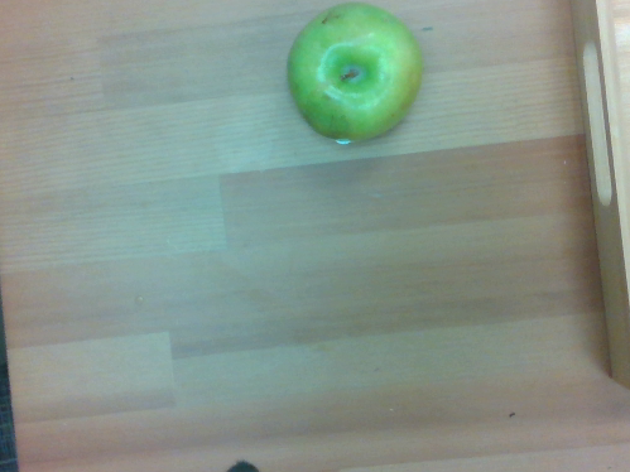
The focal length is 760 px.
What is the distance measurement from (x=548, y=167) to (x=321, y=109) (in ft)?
0.423

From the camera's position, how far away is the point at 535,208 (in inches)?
15.93

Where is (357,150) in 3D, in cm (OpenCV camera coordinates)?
(2.3, -4.5, 40.4)

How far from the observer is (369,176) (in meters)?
0.404

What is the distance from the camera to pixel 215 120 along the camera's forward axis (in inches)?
15.91

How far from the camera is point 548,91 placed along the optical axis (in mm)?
405

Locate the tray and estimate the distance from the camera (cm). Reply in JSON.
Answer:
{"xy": [616, 162], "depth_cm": 36.7}

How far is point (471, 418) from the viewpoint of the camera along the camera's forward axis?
40.5cm

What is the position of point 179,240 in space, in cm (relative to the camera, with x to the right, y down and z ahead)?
(-7.2, 0.2, 40.4)

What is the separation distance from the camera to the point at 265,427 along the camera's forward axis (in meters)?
0.405

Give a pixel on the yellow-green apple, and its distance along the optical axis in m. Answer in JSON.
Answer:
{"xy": [355, 70], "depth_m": 0.361}

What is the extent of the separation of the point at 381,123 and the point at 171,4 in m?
0.134

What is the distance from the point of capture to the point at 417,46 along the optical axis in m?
0.376

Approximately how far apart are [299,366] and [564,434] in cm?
14.0

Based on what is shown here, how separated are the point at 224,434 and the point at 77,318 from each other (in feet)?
0.323

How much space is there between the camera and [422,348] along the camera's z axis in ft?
1.328
